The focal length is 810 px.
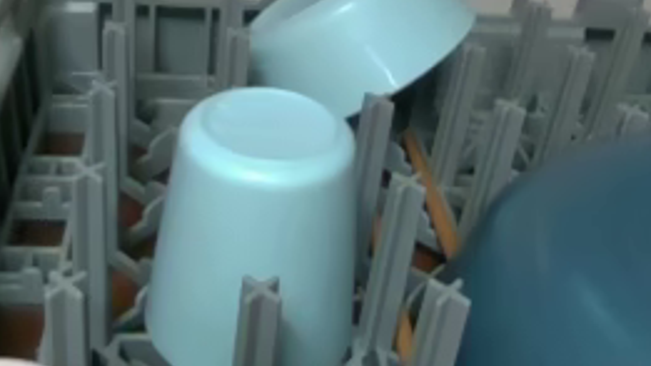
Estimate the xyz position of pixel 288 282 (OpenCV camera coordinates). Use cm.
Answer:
(-1.2, 3.1, 25.5)

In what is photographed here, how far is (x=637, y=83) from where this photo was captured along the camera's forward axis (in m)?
0.511

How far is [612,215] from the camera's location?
9.95 inches

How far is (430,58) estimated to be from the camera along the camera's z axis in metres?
0.357

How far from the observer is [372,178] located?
1.097 feet

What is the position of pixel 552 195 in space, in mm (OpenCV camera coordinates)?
(72, 3, 266)

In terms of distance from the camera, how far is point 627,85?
50.9 centimetres

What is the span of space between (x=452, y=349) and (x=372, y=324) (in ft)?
0.231

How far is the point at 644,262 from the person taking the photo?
23.5cm

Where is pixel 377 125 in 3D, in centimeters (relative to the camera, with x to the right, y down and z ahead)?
(2.0, -2.3, 32.0)

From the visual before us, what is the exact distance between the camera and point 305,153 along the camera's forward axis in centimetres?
24.7

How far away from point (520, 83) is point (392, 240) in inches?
9.43

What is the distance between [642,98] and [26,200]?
369 mm

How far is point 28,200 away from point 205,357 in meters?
0.144

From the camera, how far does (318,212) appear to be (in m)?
0.248

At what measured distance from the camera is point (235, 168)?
9.43 inches
